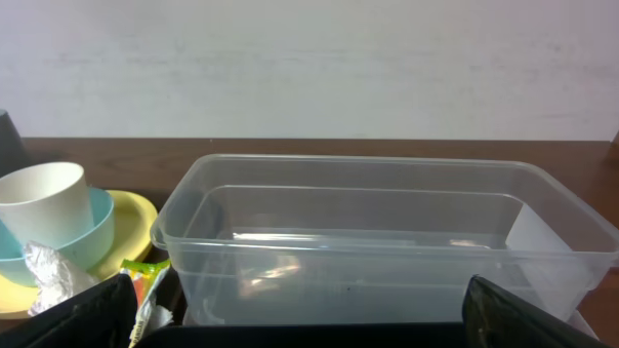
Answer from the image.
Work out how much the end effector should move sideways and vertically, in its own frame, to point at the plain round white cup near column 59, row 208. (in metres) You'd move 0.211 meters left and 0.072 meters down.
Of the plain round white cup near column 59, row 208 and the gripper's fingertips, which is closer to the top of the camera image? The plain round white cup near column 59, row 208 is closer to the top edge than the gripper's fingertips.
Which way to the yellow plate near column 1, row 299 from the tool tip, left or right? My answer: left.
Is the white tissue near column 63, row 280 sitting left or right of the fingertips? Hmm, left.
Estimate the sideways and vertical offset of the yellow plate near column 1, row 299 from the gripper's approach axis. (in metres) It's 0.262 meters left and 0.144 meters down in the gripper's frame.
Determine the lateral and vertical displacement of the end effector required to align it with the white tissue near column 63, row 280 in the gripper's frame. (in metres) In the tool frame, pointing the fingers straight at the white tissue near column 63, row 280 calls for a shift of 0.175 meters left and 0.098 meters down.
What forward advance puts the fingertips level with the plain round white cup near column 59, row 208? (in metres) 0.185 meters ahead.
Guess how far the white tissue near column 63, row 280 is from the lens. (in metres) It's roughly 0.248 meters from the lens.
